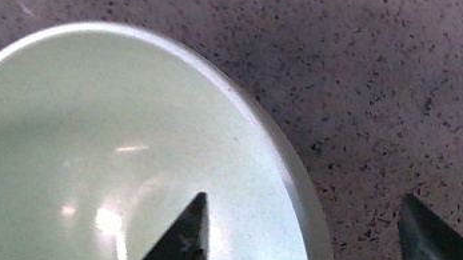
Input: Is it a move to the right to line the TCP up with the green bowl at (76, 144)? Write 1 for yes and 0 for no.
Output: 0
Input: Along the gripper's pointing direction, would the green bowl lie beyond a 5.7 centimeters advance? Write 1 for yes and 0 for no.
Output: 1
